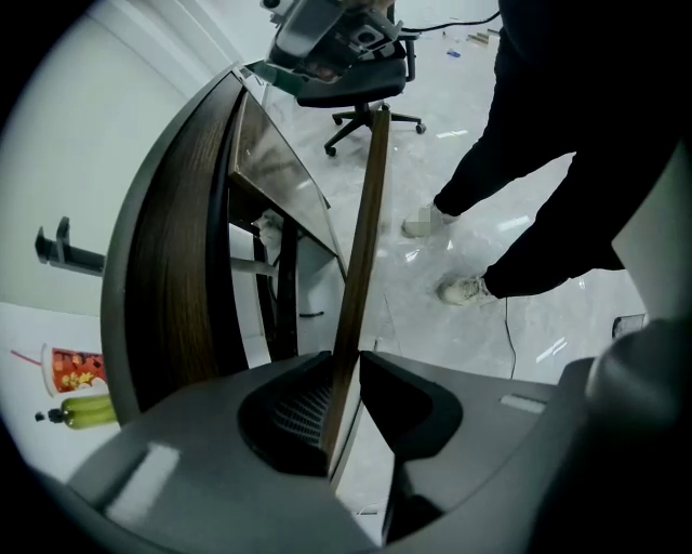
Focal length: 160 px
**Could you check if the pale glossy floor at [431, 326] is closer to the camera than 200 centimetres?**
Yes

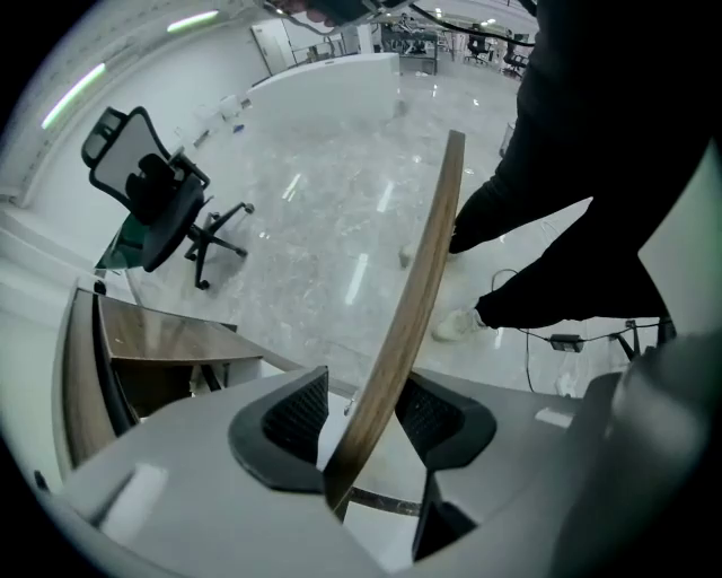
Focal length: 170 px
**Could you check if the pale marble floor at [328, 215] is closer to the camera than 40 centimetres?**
No

